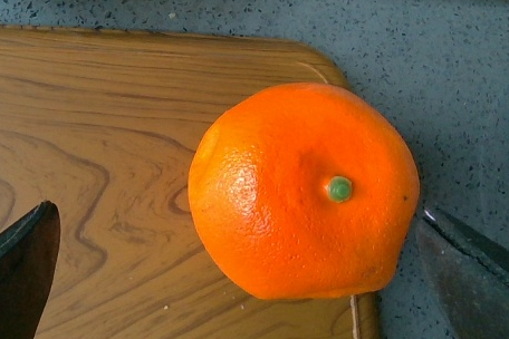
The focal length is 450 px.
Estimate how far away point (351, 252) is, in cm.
12.4
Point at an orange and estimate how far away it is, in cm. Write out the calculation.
Position in the image: (303, 178)
Edges: (188, 190), (419, 190)
Size in pixels = 419 − 188 = 231 px
Actual size ≈ 7.2 cm
Distance = focal length × actual size / size in pixels = 450 × 7.2 / 231 = 14.0 cm
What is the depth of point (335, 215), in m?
0.127
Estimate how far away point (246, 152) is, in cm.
13.3
